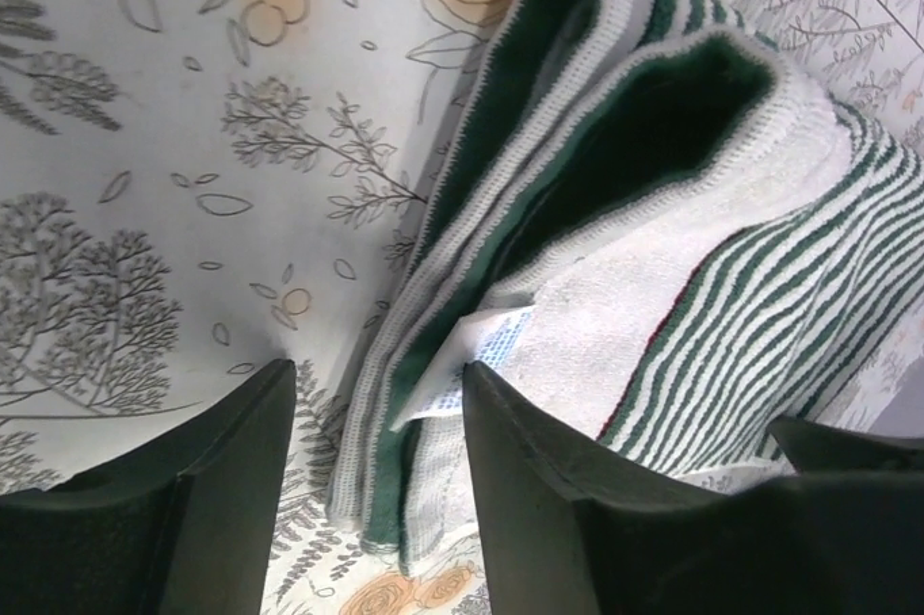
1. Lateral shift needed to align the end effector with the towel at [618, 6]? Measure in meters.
Around 0.049 m to the right.
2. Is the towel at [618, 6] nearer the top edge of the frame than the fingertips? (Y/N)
Y.
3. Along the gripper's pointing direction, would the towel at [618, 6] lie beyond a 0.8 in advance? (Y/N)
Y
